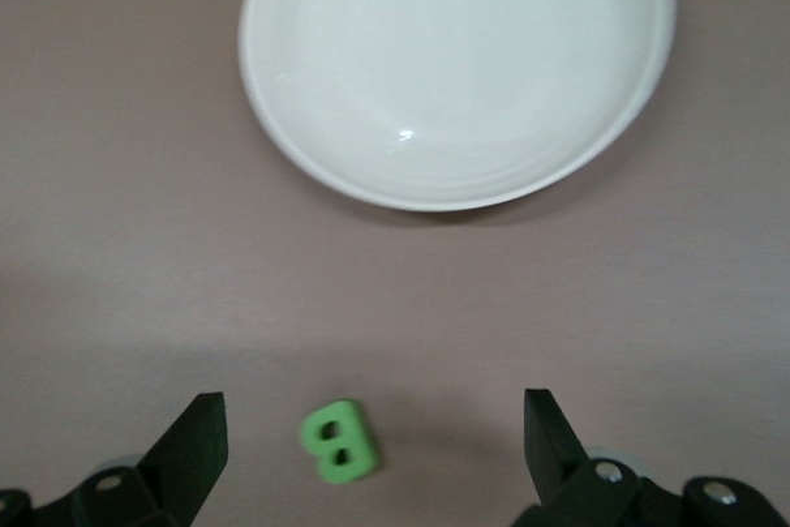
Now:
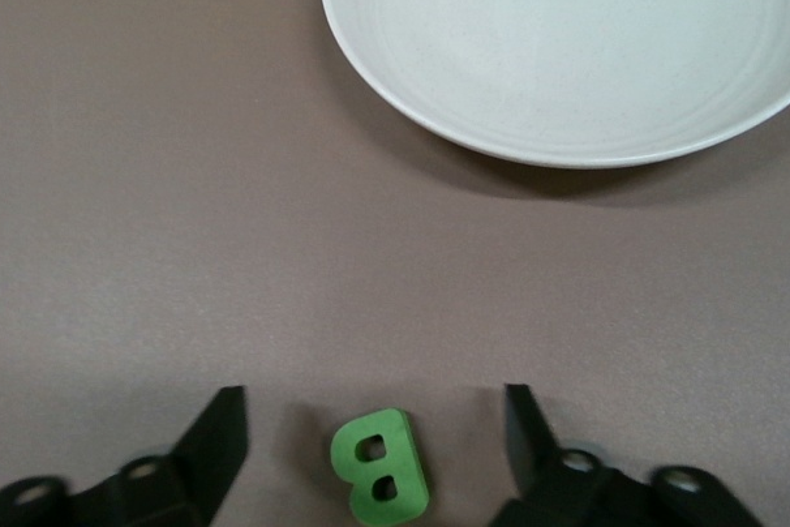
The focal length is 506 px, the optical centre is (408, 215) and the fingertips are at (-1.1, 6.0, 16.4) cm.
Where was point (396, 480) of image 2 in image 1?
[351, 451]
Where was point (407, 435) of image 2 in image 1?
[357, 418]
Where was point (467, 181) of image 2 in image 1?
[382, 217]
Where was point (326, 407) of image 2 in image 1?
[293, 403]
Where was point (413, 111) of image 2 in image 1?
[329, 178]
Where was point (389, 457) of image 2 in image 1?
[344, 435]
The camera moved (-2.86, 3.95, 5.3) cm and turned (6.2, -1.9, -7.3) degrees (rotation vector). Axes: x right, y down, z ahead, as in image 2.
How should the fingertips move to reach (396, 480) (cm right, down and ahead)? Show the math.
In image 1: (351, 451)
Lens distortion: small
Without the rotation = (351, 451) rotated by (-6.2, 1.9, 7.3) degrees = (330, 511)
Disparity in x = 330 - 396 = -66 px
Pixels from centre = 330 - 408 = -78 px
Depth = (focal length × move right - pixels from centre × move ahead) / disparity = (506 × (-2.86) - (-78) × 5.3) / (-66) = (-1447.16 - (-413.4)) / (-66) = -1033.76 / (-66) = 15.7 cm
Right of the camera = (x - centre x) × depth / focal length = (396 - 408) × 15.7 / 506 = -0.4 cm
Down from the camera = (y - centre y) × depth / focal length = (480 - 215) × 15.7 / 506 = 8.2 cm
From the fingertips = (right, down, depth) - fingertips = (-0.4, 8.2, 15.7) - (-1.1, 6.0, 16.4) = (0.7, 2.2, -0.7) cm
Between the fingers? no
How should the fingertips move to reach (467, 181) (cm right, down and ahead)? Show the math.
In image 1: (382, 217)
Lens distortion: small
Without the rotation = (382, 217) rotated by (-6.2, 1.9, 7.3) degrees = (395, 270)
Disparity in y = 270 - 181 = 89 px
Pixels from centre = 270 - 215 = 55 px
Depth = (focal length × move down - pixels from centre × move ahead) / disparity = (506 × 3.95 - 55 × 5.3) / 89 = (1998.7 - 291.5) / 89 = 1707.2 / 89 = 19.2 cm
Right of the camera = (x - centre x) × depth / focal length = (467 - 408) × 19.2 / 506 = 2.2 cm
Down from the camera = (y - centre y) × depth / focal length = (181 - 215) × 19.2 / 506 = -1.3 cm
From the fingertips = (right, down, depth) - fingertips = (2.2, -1.3, 19.2) - (-1.1, 6.0, 16.4) = (3.3, -7.3, 2.8) cm
Between the fingers? no
